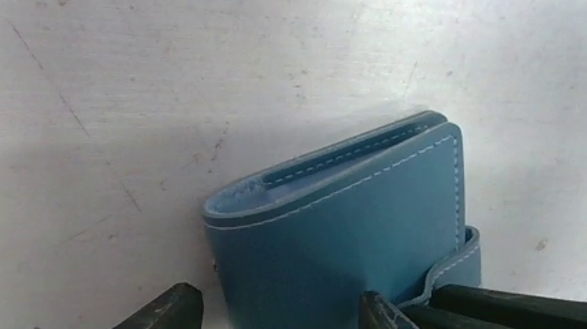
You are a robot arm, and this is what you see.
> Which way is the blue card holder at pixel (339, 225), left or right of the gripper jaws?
right
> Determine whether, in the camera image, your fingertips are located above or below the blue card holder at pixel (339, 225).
below
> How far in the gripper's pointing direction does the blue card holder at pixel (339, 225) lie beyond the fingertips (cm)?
1.2
